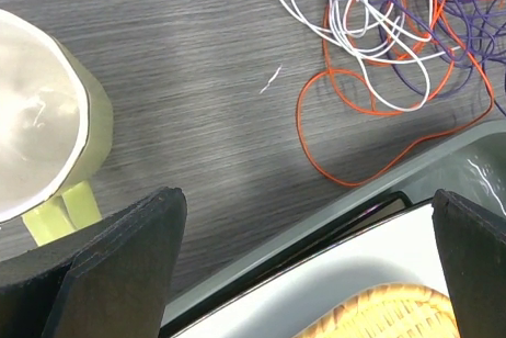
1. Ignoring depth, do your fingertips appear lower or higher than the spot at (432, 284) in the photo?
Higher.
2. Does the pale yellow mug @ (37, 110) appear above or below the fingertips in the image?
Above.
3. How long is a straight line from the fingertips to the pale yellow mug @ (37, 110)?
7.8 inches.
